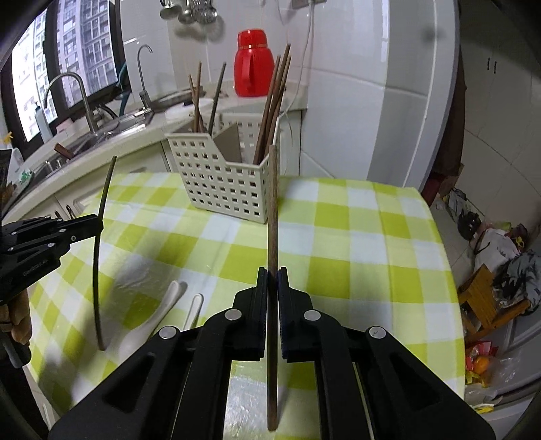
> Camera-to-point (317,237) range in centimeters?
Along the camera's viewing axis, point (317,237) is 30.2 centimeters out.
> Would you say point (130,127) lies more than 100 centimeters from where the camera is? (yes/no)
No.
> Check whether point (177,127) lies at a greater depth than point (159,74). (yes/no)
No.
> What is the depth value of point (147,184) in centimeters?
The distance from the camera to point (147,184) is 42.9 centimeters.
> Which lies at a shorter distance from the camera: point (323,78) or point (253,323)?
The nearer to the camera, of point (323,78) and point (253,323), is point (253,323).
